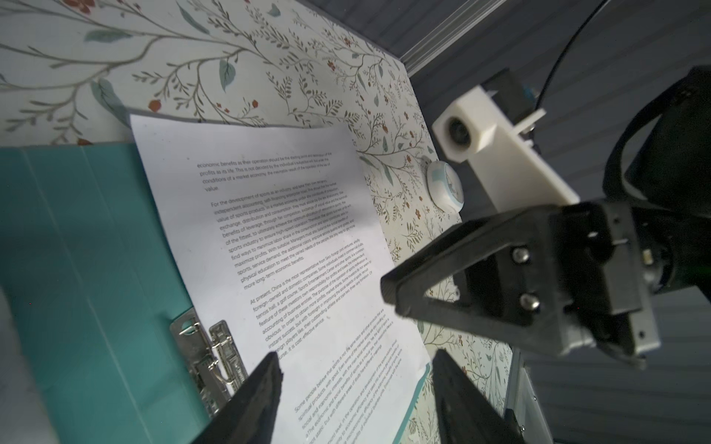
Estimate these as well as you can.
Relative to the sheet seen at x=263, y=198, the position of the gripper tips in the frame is lower.
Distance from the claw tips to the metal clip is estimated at 0.11 m.
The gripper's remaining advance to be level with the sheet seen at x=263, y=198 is 0.14 m.
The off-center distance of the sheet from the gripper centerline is 0.08 m to the left.
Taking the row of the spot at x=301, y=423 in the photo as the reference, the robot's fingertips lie above it.
